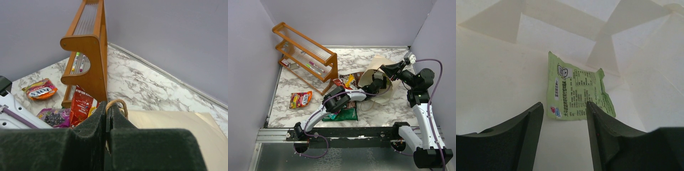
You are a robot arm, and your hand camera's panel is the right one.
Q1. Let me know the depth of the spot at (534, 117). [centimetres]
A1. It's about 11.0 cm away.

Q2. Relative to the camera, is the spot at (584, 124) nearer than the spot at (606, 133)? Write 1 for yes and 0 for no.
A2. 0

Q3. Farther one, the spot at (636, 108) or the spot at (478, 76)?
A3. Farther: the spot at (636, 108)

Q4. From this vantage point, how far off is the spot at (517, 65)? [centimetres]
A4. Roughly 19.2 cm from the viewpoint.

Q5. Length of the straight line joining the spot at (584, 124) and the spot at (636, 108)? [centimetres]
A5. I'd say 10.5 cm.

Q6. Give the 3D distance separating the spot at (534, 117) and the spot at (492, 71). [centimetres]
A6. roughly 10.5 cm

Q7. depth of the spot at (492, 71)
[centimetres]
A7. It's 17.6 cm away.

